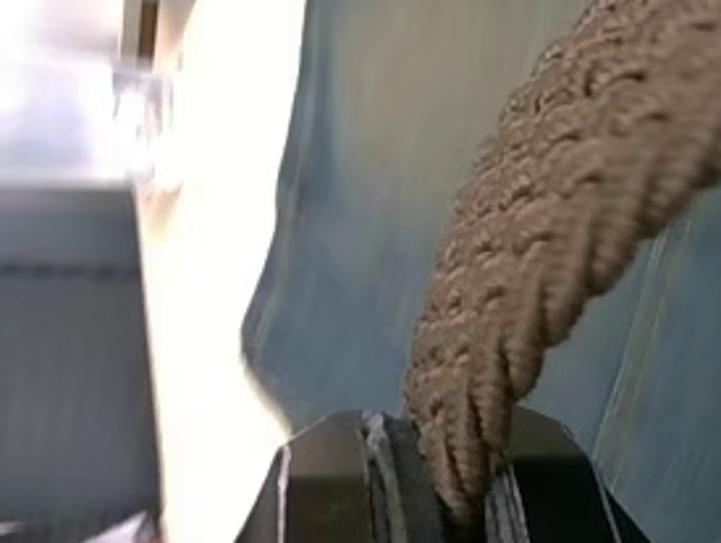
Depth ordering question: the point at [247, 352] in front of the point at [604, 203] relative to the camera? Write 1 for yes and 0 for no.
0

Depth ordering question: the strap at pixel [688, 72] in front of the point at [200, 72] relative to the camera? Write 1 for yes and 0 for no.
1

Depth ordering question: the point at [61, 279] in front of the point at [677, 434] relative to the camera? Write 1 for yes and 0 for no.
0

What depth would a depth sensor at the camera report for the point at [538, 85]? Reply in plain English.
7.2 centimeters, roughly.

Estimate depth: the point at [384, 531]. Reply in plain English.
The camera is 6.7 centimeters from the point at [384, 531].

How far are the point at [200, 72] and the strap at pixel [688, 72] from each other? Reply in plain English.
I get 55.0 centimeters.

Report the point-to-point distance between the point at [247, 352] and the point at [677, 434]. Reply in plain English.
My estimate is 32.7 centimeters.

